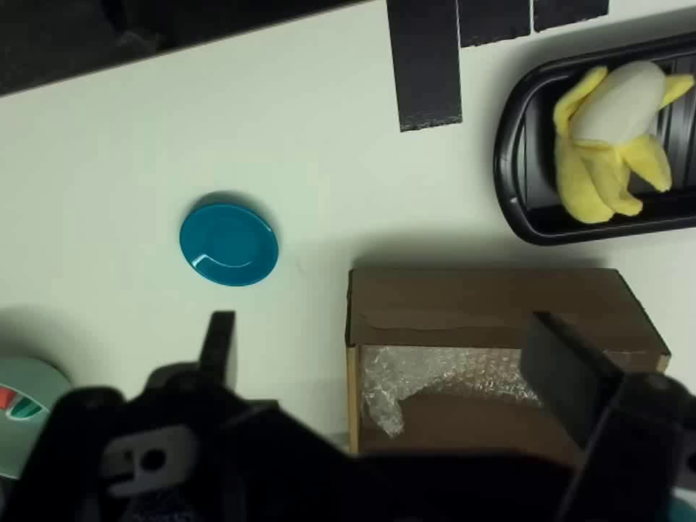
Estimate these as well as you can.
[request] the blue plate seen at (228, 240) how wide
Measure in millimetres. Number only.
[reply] 98
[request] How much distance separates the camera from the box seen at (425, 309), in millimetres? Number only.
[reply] 452
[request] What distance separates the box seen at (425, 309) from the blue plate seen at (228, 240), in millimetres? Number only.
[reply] 198
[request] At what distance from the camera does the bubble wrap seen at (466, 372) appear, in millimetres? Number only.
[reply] 537
